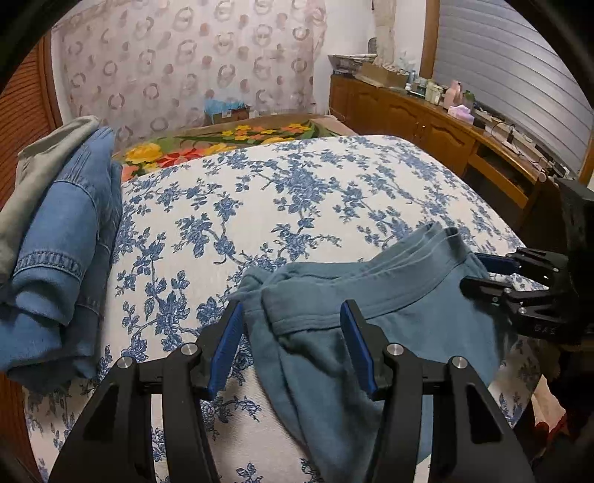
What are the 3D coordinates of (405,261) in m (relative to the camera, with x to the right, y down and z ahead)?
(0.093, 0.009, 0.171)

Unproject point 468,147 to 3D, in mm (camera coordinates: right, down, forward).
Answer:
(963, -555, 870)

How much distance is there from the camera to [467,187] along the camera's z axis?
298mm

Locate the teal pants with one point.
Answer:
(390, 334)

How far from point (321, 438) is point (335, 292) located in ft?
0.317

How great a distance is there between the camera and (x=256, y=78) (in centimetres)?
148.9

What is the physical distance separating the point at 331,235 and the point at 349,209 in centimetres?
4.6

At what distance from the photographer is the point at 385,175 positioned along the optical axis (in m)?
0.287

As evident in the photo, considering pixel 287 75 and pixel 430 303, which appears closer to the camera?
pixel 430 303

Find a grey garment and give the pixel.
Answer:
[33, 174]

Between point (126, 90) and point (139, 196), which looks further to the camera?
point (126, 90)

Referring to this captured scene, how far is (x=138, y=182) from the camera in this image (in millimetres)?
269

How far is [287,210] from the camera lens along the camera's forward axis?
0.749 feet

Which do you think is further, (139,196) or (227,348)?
(139,196)

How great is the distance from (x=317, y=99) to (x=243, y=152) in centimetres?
196.7

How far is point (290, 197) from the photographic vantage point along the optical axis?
0.243m

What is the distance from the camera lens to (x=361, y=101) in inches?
59.17

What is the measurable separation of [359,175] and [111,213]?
0.983 ft

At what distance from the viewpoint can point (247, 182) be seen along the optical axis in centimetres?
26.0
